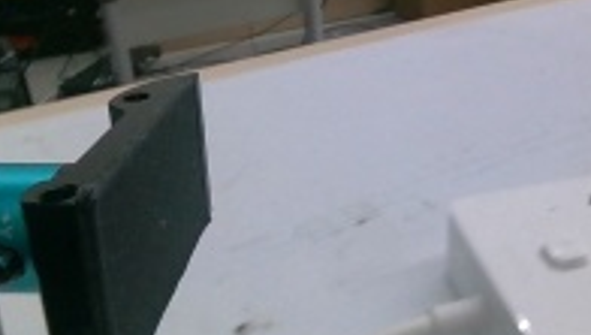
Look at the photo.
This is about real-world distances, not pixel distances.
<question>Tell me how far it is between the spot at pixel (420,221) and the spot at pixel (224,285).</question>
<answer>8.6cm.</answer>
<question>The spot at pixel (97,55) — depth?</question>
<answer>275.7cm.</answer>
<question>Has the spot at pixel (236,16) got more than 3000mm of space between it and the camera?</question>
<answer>No.</answer>
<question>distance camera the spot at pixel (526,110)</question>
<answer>36.8cm.</answer>
